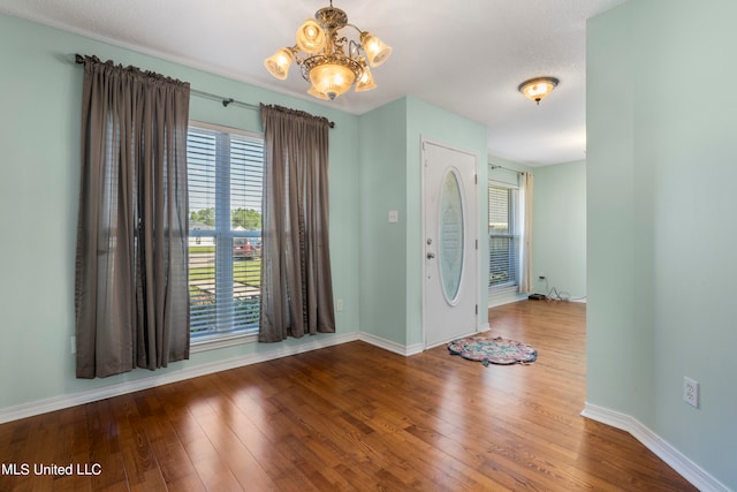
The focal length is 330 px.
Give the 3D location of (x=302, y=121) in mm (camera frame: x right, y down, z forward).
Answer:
(-677, -1272, 3418)

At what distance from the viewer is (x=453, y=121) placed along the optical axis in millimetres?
3939

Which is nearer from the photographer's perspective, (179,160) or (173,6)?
(173,6)

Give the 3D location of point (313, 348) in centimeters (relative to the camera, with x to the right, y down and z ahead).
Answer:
(-59, 110, 360)

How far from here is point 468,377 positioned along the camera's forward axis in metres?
2.87

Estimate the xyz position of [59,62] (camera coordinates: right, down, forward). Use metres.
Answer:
(-2.16, -1.28, 2.33)

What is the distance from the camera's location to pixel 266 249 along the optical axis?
3143 mm

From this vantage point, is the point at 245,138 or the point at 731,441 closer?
the point at 731,441

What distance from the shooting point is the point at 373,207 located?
3830 mm

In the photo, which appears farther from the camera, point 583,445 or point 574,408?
point 574,408

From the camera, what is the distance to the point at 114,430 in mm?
2068

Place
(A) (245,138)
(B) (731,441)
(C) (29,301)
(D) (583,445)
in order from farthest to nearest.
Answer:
1. (A) (245,138)
2. (C) (29,301)
3. (D) (583,445)
4. (B) (731,441)

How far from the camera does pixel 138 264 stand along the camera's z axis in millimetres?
2512

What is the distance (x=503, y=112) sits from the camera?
3.91 m

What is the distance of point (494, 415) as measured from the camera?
2.22 meters

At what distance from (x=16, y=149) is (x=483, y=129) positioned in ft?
14.6

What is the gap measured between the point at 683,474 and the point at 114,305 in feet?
11.4

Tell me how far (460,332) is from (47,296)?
12.4 feet

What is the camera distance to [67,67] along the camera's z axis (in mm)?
2357

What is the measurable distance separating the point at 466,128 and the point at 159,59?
127 inches

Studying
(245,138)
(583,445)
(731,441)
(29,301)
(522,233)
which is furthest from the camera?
(522,233)

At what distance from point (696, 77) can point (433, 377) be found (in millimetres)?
2520

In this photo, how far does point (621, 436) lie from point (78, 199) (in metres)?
3.83
